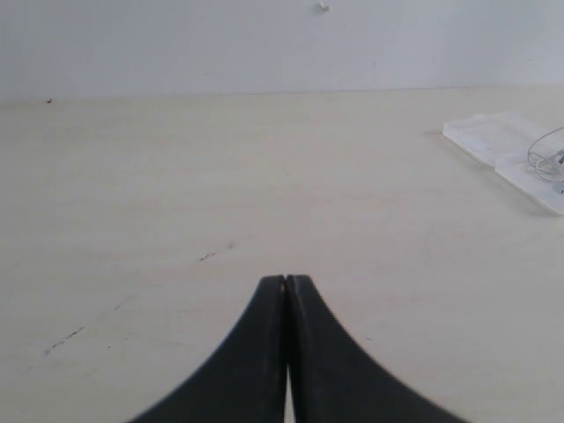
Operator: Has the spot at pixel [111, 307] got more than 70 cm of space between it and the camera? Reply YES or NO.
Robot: NO.
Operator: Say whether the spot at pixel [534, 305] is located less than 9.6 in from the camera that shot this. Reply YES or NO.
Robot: NO.
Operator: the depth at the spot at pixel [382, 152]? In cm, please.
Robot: 52.2 cm from the camera.
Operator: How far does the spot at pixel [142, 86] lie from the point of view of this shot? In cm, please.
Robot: The camera is 64.1 cm from the spot at pixel [142, 86].
